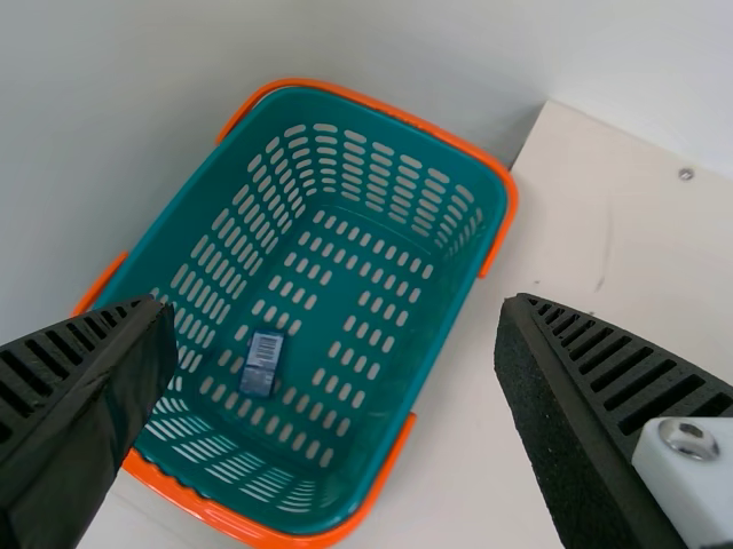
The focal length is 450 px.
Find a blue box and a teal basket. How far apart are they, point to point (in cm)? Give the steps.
Blue box: pixel (261, 361), depth ≈ 51.1 cm
Teal basket: pixel (430, 344), depth ≈ 35.0 cm
Offset across the image ≈ 17.6 cm
Depth offset = 51.1 - 35.0 = 16.1 cm
Straight-line distance = sqrt(offset across the image^2 + depth offset^2) = sqrt(17.6^2 + 16.1^2) = 23.9 cm
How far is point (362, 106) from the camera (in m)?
0.451
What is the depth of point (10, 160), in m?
0.484
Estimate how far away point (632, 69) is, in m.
0.440
